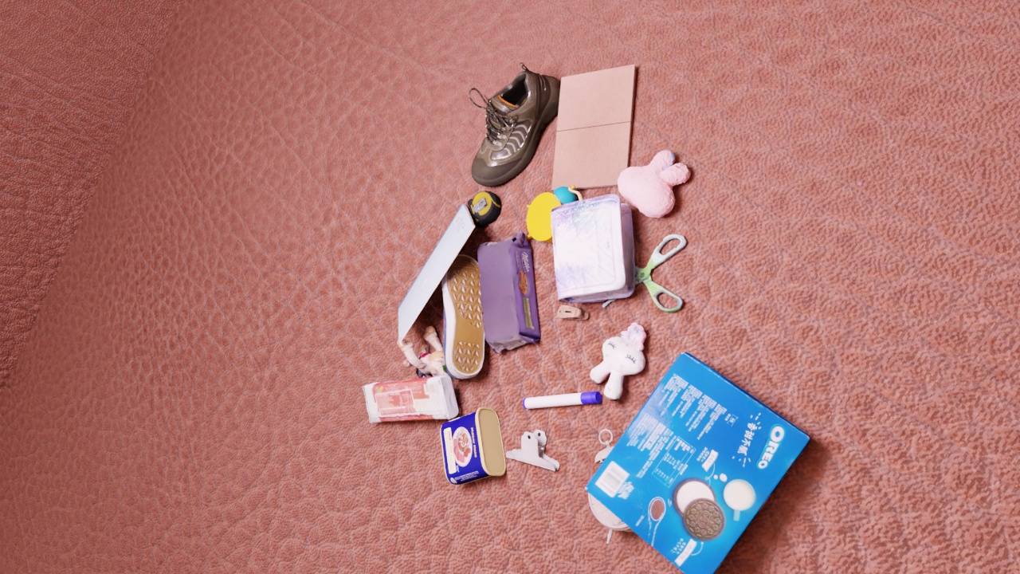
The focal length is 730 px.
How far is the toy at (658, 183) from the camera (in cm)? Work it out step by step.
Endpoints: (674, 153), (628, 202)
Actual size ≈ 10.5 cm
Size in the image = √((674 − 628)² + (202 − 153)²) = 67 px
Distance from the camera = focal length × actual size / size in the image = 730 × 10.5 / 67 = 114.4 cm
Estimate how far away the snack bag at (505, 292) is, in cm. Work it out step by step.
Endpoints: (503, 240), (515, 349)
Actual size ≈ 19.1 cm
Size in the image = √((515 − 503)² + (349 − 240)²) = 110 px
Distance from the camera = focal length × actual size / size in the image = 730 × 19.1 / 110 = 126.8 cm
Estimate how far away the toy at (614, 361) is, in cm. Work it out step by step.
Endpoints: (642, 325), (595, 383)
Actual size ≈ 11.4 cm
Size in the image = √((642 − 595)² + (383 − 325)²) = 75 px
Distance from the camera = focal length × actual size / size in the image = 730 × 11.4 / 75 = 111.0 cm
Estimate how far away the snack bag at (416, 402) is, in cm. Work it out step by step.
Endpoints: (365, 405), (455, 396)
Actual size ≈ 16.8 cm
Size in the image = √((455 − 365)² + (405 − 396)²) = 90 px
Distance from the camera = focal length × actual size / size in the image = 730 × 16.8 / 90 = 136.3 cm
